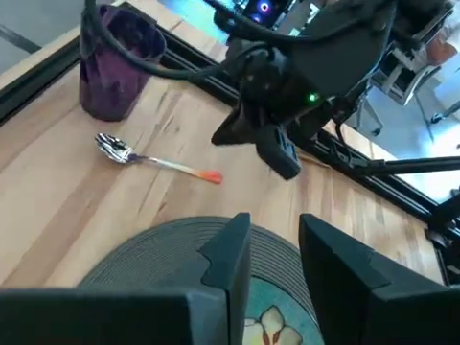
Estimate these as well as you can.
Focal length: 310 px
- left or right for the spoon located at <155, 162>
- Horizontally, the spoon located at <155, 162> is offset from the gripper to the left.
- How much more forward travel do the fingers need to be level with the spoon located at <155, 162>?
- Looking down the gripper's axis, the fingertips are behind the spoon located at <155, 162> by 29 centimeters.
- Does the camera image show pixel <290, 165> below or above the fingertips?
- In the camera image, pixel <290, 165> is above the fingertips.
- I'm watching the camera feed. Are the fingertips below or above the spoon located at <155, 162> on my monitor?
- In the photo, the fingertips are below the spoon located at <155, 162>.
